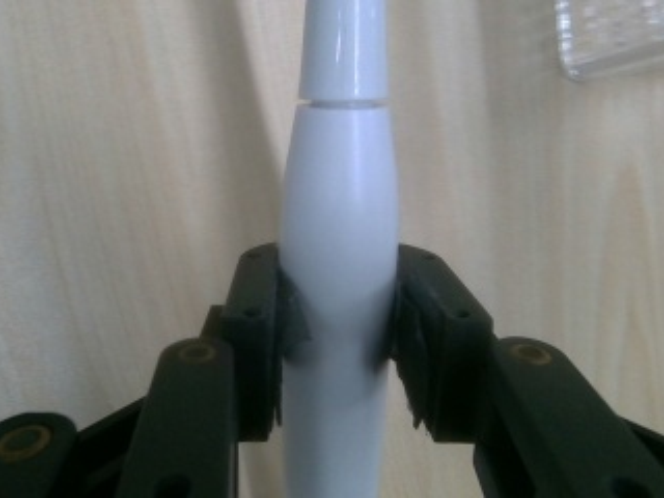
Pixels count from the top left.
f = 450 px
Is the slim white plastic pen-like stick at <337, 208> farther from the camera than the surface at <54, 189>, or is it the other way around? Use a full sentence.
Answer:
In this photo, of the slim white plastic pen-like stick at <337, 208> and the surface at <54, 189>, the more distant one is the surface at <54, 189>.
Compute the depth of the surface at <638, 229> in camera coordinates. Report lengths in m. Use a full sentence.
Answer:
The surface at <638, 229> has a depth from the camera of 0.168 metres.
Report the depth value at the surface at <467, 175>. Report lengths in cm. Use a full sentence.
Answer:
Along the camera's viewing axis, the surface at <467, 175> is 14.8 centimetres out.
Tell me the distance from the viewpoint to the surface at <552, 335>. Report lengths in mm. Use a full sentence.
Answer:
The distance between the lens and the surface at <552, 335> is 168 millimetres.
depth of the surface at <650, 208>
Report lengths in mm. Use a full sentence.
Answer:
The surface at <650, 208> lies at roughly 168 millimetres from the camera.
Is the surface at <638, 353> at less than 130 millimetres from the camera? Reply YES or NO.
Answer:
NO
